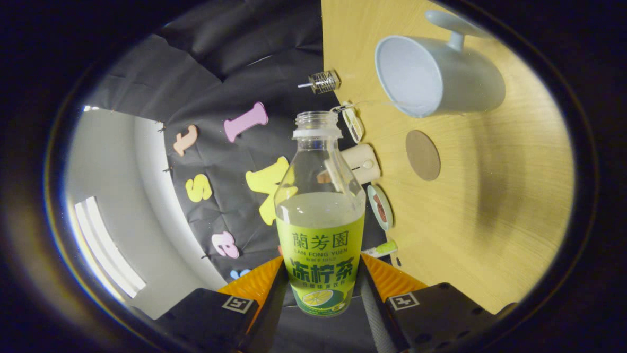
Operator: As seen in the photo, which lies farther from the camera: the coaster located at (423, 155) or the bottle located at (320, 225)?
Robot: the coaster
Operator: The surface at (439, 181) — depth?
Robot: approx. 9.5 inches
Operator: From where this photo was taken, how far away is the surface at (215, 246)?
Robot: approx. 39.3 inches
Operator: How far does the surface at (306, 118) sit from the coaster located at (423, 155)?
Robot: approx. 10.5 inches
